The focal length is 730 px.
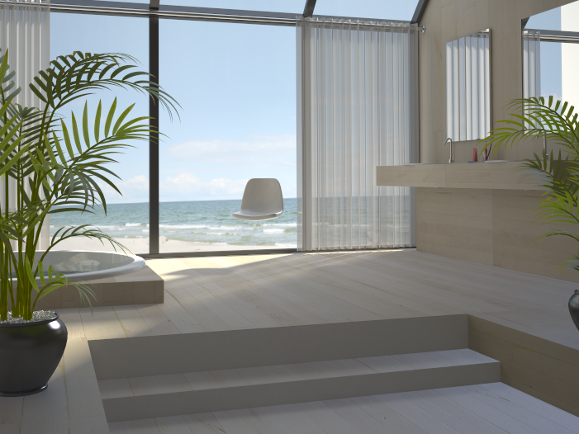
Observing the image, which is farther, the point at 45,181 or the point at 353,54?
the point at 353,54

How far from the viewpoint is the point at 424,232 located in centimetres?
659

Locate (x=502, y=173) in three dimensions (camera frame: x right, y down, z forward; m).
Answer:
(1.38, -0.28, 4.76)

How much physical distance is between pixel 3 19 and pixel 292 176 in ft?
37.4

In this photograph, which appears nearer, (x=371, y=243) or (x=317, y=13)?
(x=371, y=243)

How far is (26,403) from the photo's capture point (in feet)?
7.44

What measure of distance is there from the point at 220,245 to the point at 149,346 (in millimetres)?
13512

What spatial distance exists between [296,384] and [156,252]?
3279 millimetres

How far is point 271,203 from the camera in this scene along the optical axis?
6.10 m

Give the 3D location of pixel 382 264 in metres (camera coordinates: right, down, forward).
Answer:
(0.72, 0.36, 5.72)

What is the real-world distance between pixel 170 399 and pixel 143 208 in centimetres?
1362

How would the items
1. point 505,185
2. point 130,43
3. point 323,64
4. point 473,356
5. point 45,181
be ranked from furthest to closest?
point 130,43 > point 323,64 > point 505,185 > point 473,356 > point 45,181

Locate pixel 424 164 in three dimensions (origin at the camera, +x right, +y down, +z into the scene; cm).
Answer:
(106, -41, 572)

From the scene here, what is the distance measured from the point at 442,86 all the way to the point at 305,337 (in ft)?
12.2

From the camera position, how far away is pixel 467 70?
6.01 m

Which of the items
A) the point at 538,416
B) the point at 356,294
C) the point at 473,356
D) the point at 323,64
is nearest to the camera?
the point at 538,416

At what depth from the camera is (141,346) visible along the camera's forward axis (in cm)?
319

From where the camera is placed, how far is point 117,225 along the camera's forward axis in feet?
52.9

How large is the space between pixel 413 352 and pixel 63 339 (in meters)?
1.82

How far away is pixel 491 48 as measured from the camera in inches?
225

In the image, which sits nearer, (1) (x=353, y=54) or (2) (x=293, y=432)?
(2) (x=293, y=432)

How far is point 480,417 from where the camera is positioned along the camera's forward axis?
295 centimetres

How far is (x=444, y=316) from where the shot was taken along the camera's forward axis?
365 cm
